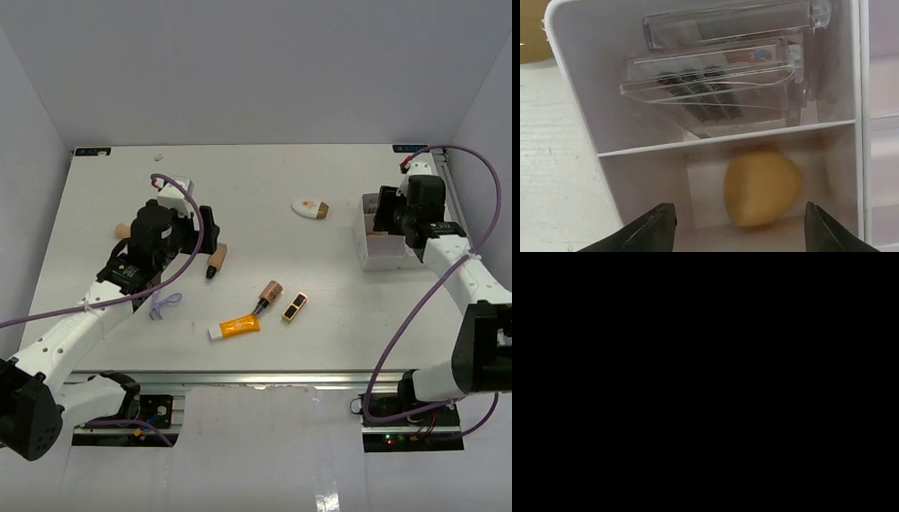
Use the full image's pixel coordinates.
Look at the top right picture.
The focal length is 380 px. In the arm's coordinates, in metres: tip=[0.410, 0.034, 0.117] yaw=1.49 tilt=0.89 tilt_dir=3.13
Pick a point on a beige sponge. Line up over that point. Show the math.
Beige sponge: pixel (762, 186)
Spot straight below the gripper: (754, 201)
Offset right in the picture ≈ 0.003 m
Offset up in the picture ≈ 0.008 m
Picture right, in the arm's axes = (cos(yaw), sin(yaw)) = (cos(1.49), sin(1.49)) = (0.081, 0.997)
Picture up, in the arm's axes = (-sin(yaw), cos(yaw)) = (-0.997, 0.081)
Move = offset right × picture right + offset up × picture up = 0.003 × (0.081, 0.997) + 0.008 × (-0.997, 0.081) = (-0.008, 0.004) m
Target = tip + move = (0.410, 0.034) + (-0.008, 0.004) = (0.402, 0.038) m
Length of the move = √((-0.008)² + 0.004²) = 0.009 m
Lined up to begin with (within 0.02 m)? 0.009 < 0.02, so yes
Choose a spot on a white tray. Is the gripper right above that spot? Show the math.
White tray: pixel (862, 50)
Spot straight below the gripper: (754, 201)
Offset right in the picture ≈ 0.041 m
Offset up in the picture ≈ 0.053 m
Picture right, in the arm's axes = (cos(yaw), sin(yaw)) = (cos(1.49), sin(1.49)) = (0.081, 0.997)
Picture up, in the arm's axes = (-sin(yaw), cos(yaw)) = (-0.997, 0.081)
Move = offset right × picture right + offset up × picture up = 0.041 × (0.081, 0.997) + 0.053 × (-0.997, 0.081) = (-0.050, 0.045) m
Target = tip + move = (0.410, 0.034) + (-0.050, 0.045) = (0.360, 0.079) m
Length of the move = √((-0.050)² + 0.045²) = 0.067 m
Lined up (within 0.02 m)? 0.067 ≥ 0.02, so no
